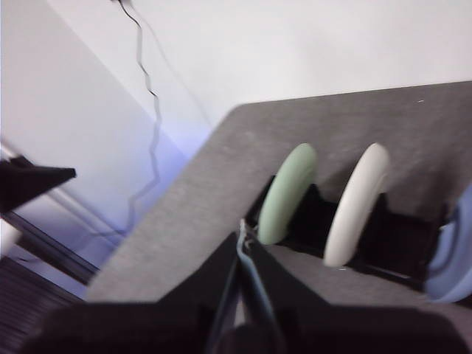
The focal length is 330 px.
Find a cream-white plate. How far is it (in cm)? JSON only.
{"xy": [357, 203], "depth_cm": 43.9}
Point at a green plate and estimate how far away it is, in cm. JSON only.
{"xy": [287, 192], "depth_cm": 55.1}
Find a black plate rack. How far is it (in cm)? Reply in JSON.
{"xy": [391, 232], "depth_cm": 56.0}
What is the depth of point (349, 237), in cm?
45.2
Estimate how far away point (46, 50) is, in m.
1.20
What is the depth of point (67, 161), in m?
1.30
